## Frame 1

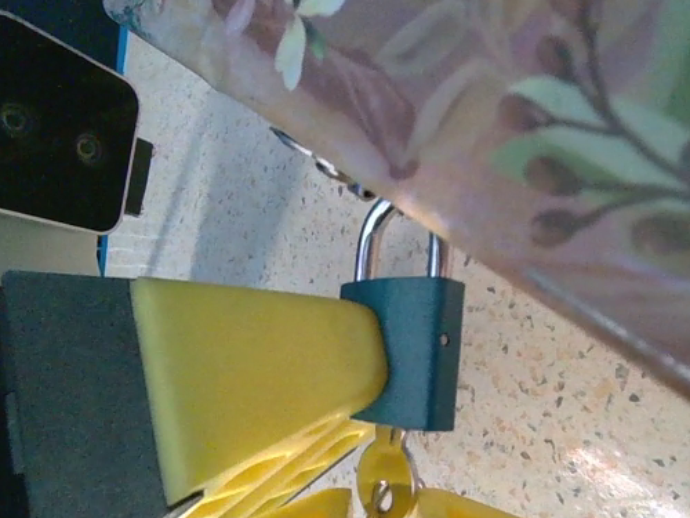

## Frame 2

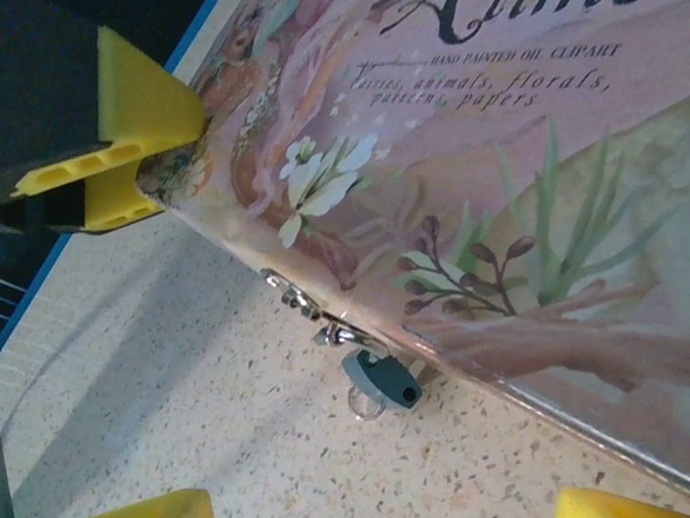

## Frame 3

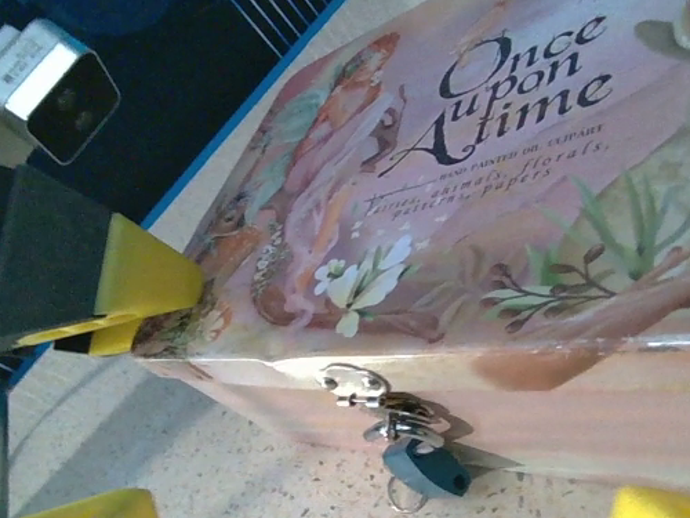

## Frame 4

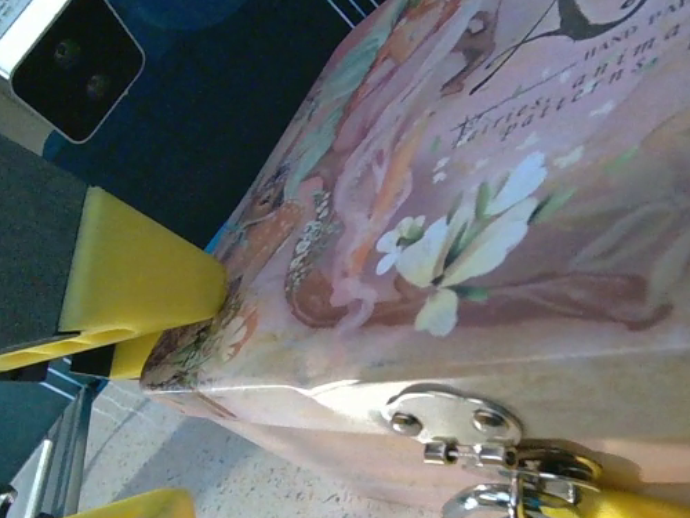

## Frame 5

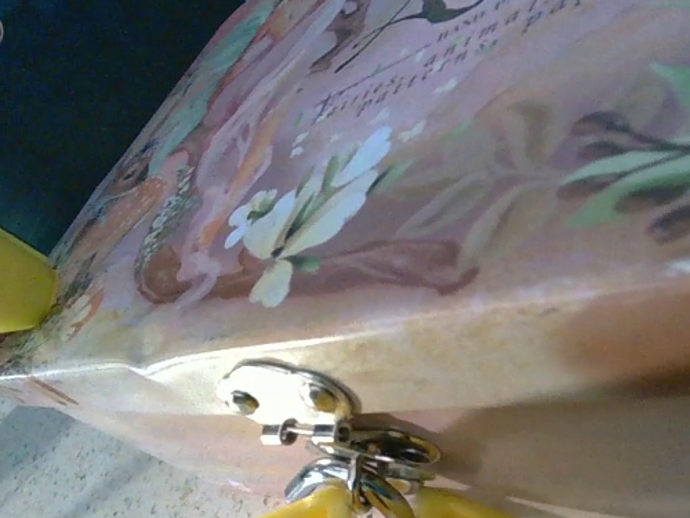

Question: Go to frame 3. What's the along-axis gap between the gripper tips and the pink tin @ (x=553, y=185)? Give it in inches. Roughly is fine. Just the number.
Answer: 2

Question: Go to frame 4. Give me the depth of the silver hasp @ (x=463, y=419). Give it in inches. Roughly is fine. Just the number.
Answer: 3

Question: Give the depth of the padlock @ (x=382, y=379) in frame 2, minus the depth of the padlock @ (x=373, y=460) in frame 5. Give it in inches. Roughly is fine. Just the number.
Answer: 4

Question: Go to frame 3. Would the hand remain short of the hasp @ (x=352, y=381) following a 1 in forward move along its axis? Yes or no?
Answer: yes

